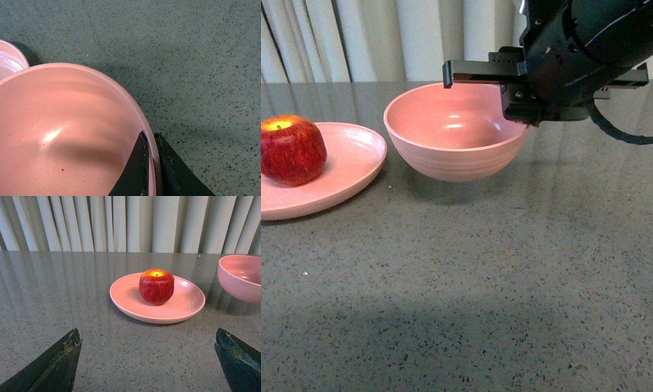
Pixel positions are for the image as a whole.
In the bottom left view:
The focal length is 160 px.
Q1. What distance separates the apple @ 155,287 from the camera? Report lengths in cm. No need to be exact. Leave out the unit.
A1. 30

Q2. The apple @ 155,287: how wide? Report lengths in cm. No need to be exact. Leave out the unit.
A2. 7

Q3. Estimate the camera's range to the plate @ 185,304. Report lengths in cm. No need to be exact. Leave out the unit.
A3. 34

